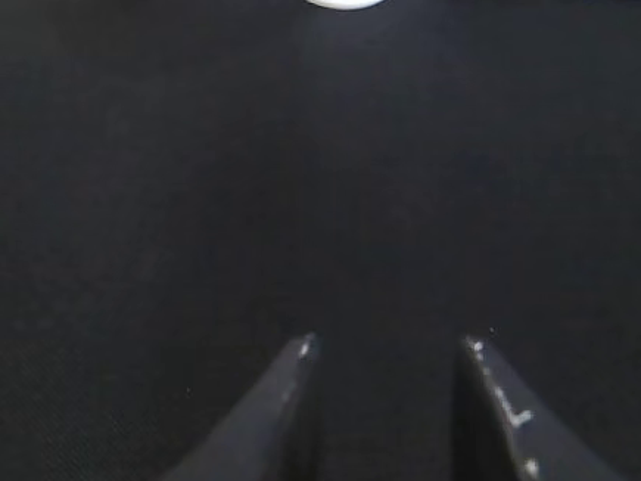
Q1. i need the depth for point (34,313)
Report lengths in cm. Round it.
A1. 35 cm

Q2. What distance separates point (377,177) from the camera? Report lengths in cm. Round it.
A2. 41 cm

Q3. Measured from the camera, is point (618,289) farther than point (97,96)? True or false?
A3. false

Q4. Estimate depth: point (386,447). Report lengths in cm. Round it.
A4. 31 cm

